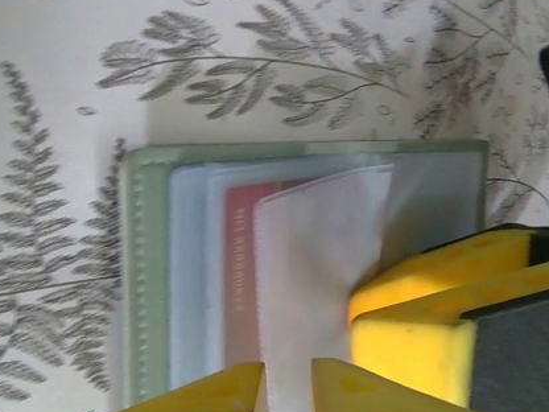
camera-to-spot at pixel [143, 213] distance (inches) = 4.9
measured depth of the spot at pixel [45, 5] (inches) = 4.2
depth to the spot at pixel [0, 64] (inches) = 4.1
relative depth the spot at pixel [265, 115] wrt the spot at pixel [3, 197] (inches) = 1.5
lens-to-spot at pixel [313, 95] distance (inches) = 6.1
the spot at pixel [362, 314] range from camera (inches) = 5.8
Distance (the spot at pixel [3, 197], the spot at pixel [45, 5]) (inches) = 1.6
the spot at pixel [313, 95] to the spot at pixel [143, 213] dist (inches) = 2.5
